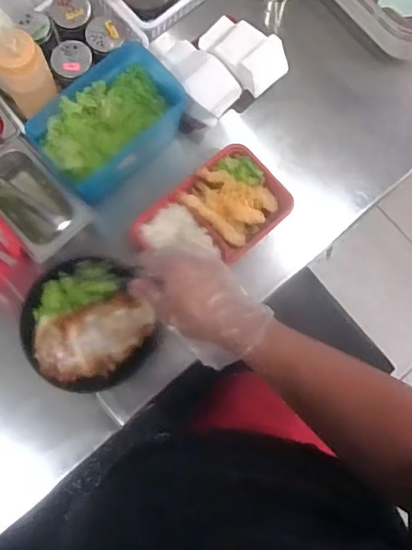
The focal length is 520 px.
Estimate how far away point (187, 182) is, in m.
0.756
